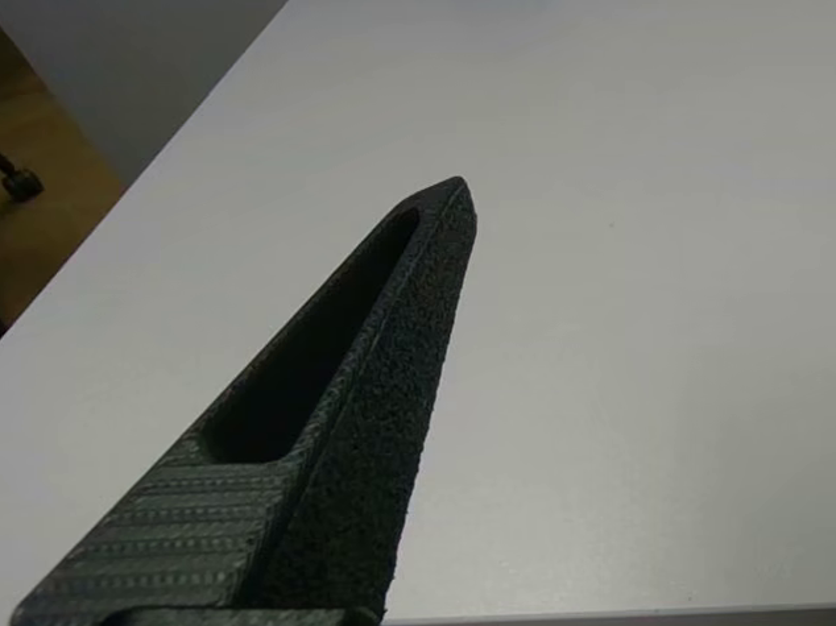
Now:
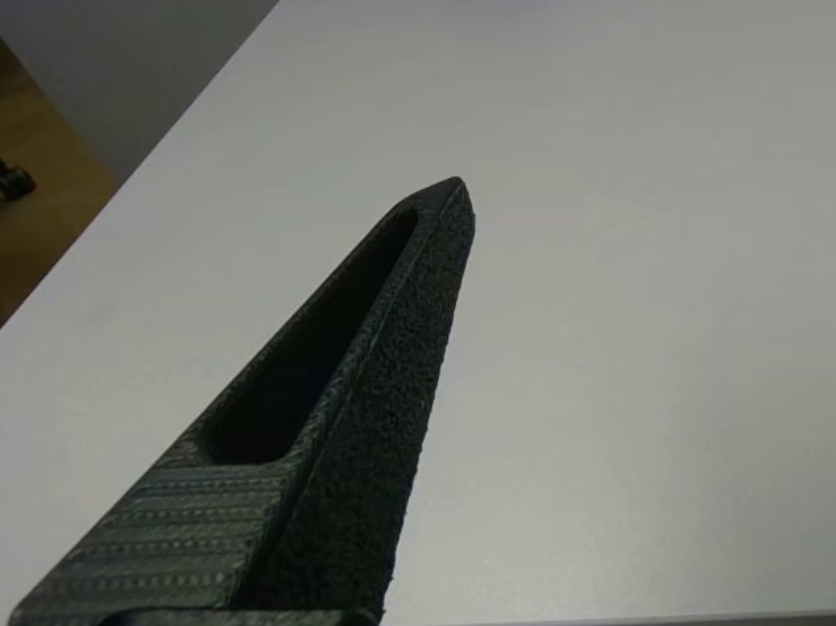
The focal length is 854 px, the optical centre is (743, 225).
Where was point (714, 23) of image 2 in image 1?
[717, 25]
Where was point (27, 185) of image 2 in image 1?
[34, 187]
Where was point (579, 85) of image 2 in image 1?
[583, 86]
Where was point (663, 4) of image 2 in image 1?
[667, 7]
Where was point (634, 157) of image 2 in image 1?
[638, 157]
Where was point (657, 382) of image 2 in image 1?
[660, 379]
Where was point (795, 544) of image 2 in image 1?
[797, 539]
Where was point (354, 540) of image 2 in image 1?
on the gripper
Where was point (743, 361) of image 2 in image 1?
[745, 359]
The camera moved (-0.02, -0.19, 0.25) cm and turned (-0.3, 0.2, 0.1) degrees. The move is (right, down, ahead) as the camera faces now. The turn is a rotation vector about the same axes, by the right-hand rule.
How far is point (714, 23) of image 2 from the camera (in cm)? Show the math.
In image 1: (717, 25)
Lens distortion: small
With the camera's turn undone = (717, 25) rotated by (0.3, -0.2, -0.1) degrees = (714, 20)
Shift in y = 20 − 23 = -3 px, too small to triangulate
Depth ≈ 42.8 cm
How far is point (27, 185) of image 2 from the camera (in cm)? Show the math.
In image 1: (34, 187)
Lens distortion: too large to triangulate
Depth ≈ 172.5 cm
